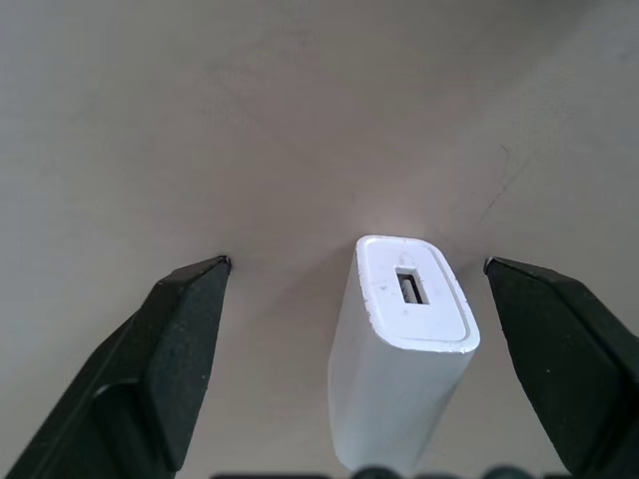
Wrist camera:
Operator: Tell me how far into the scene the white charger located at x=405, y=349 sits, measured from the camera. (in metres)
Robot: 0.074 m
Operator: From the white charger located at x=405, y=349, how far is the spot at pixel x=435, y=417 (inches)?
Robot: 0.9 in
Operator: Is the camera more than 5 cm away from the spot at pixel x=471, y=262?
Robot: Yes
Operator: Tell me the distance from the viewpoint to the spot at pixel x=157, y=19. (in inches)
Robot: 3.0 in
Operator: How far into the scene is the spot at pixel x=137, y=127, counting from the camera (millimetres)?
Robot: 88 mm
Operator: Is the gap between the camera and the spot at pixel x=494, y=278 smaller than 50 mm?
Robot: No
